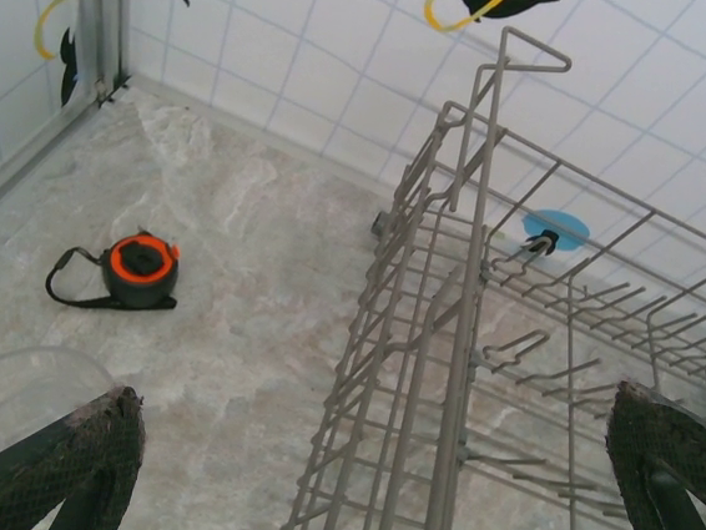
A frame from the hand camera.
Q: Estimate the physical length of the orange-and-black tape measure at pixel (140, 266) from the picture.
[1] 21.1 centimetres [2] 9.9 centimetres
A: [2]
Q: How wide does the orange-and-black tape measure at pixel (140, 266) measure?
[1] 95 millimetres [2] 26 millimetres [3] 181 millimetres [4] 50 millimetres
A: [4]
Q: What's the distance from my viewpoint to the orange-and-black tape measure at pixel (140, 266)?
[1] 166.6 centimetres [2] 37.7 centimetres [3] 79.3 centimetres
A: [2]
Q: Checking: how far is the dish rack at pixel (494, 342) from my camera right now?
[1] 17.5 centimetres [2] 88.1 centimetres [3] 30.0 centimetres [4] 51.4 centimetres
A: [4]
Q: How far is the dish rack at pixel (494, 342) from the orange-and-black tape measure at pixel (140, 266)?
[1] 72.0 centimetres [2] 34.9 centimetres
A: [2]
